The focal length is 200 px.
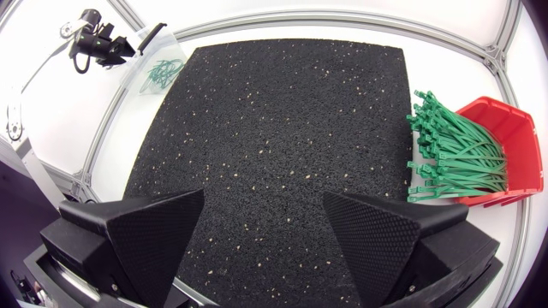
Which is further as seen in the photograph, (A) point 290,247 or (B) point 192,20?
(B) point 192,20

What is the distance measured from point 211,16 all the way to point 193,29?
0.083 meters

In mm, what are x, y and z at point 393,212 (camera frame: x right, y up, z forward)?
(40, -21, 48)

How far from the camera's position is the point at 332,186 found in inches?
10.79

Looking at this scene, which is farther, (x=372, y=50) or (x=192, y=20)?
(x=192, y=20)

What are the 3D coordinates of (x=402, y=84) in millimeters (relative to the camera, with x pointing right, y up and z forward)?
(265, 116, 297)

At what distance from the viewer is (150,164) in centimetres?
41.1

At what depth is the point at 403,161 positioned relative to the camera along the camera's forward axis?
250 mm

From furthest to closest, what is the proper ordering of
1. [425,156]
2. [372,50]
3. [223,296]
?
1. [372,50]
2. [223,296]
3. [425,156]

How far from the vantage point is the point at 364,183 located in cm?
26.0

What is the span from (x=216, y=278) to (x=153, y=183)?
251 mm

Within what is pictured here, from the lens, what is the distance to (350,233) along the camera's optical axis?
2.89 inches

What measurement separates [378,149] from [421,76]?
8.66 inches

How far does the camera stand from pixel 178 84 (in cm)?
50.1

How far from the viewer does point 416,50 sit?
1.074ft

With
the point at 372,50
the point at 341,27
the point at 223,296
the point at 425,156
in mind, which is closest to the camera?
the point at 425,156

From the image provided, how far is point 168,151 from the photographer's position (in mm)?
406

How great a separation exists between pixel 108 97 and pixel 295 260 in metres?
0.877

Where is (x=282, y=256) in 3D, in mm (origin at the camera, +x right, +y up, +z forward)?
(24, -166, 254)

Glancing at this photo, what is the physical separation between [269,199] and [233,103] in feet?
0.704

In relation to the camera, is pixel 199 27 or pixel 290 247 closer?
pixel 290 247

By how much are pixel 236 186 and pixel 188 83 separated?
1.086ft

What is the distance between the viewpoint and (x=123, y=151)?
1.629 feet
